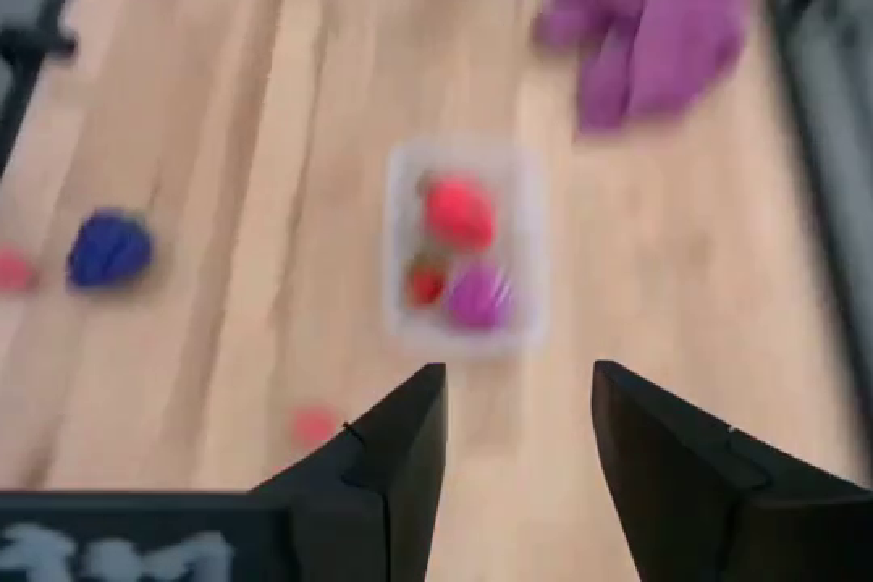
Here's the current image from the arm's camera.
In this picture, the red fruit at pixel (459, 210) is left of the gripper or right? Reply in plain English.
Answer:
The red fruit at pixel (459, 210)? left.
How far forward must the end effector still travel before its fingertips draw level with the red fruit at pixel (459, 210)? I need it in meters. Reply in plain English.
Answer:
Roughly 0.311 m ahead of the tips.
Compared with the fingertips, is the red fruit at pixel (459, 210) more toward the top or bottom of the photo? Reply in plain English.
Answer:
The red fruit at pixel (459, 210) is nearer the top of the photo than the fingertips.
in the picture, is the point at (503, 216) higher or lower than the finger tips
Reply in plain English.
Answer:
The point at (503, 216) is higher in the picture.
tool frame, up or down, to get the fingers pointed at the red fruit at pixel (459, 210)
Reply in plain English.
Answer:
Move the gripper down.
